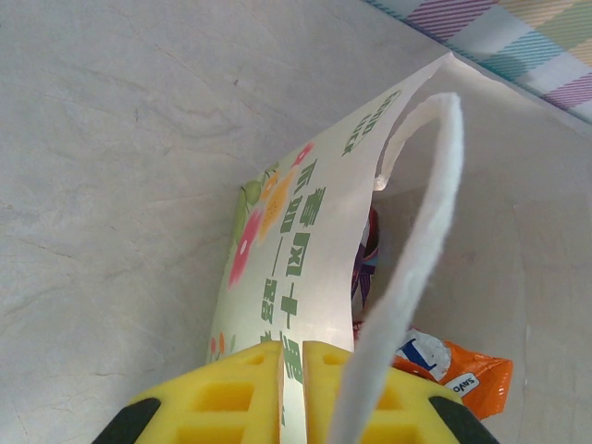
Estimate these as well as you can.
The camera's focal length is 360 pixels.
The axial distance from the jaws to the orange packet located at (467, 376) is 2.4in.
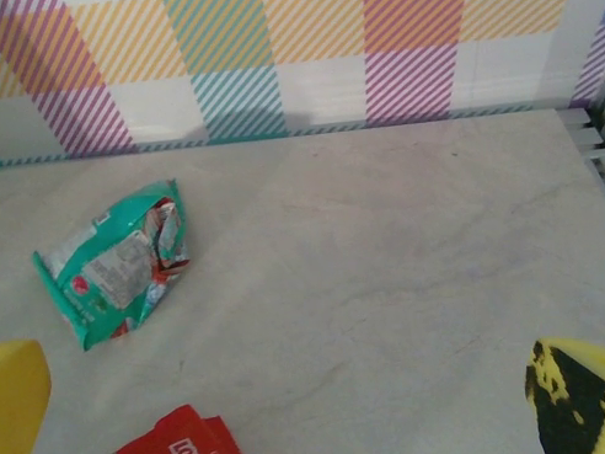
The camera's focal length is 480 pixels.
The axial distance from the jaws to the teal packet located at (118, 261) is 10.4in.
